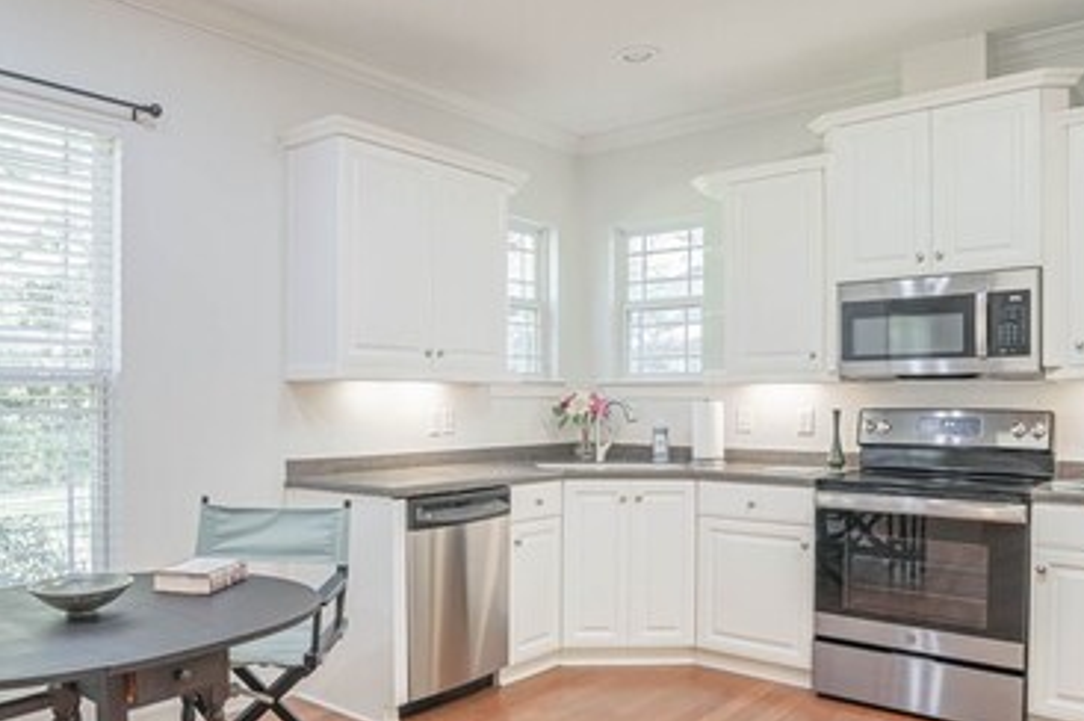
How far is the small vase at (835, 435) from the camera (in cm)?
416.0
